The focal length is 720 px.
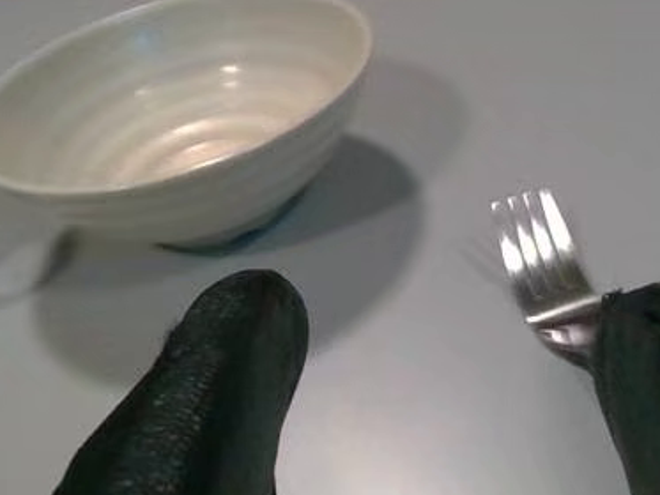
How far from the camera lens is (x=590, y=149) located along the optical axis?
0.944ft

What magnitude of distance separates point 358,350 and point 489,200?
0.085 metres

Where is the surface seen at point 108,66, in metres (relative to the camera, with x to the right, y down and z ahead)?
(-0.098, -0.081, 0.334)

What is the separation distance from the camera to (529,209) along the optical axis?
26.4 centimetres

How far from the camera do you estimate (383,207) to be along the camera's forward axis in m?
0.289

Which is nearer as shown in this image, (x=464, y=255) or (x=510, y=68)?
(x=464, y=255)

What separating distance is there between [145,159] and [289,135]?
11.1 cm

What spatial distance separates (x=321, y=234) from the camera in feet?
0.932

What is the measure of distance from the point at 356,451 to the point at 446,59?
23.1 centimetres

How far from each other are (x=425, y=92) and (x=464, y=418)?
0.189 m

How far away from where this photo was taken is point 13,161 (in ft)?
0.933

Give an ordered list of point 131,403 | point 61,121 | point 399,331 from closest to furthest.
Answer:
point 131,403 → point 399,331 → point 61,121

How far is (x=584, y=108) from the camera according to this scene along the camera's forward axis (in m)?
0.311

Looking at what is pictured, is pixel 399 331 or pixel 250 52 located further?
pixel 250 52

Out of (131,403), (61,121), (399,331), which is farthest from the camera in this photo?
(61,121)

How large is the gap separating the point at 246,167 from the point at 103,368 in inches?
3.38

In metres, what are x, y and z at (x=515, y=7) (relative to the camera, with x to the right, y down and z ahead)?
(0.105, -0.135, 0.400)

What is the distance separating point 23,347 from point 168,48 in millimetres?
149

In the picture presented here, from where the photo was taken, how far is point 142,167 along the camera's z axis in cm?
32.5

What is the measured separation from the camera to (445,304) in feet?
0.789

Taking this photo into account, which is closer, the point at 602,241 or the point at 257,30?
the point at 602,241

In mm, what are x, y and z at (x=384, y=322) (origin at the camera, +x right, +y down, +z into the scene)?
(19, 25, 241)

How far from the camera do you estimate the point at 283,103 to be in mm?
326
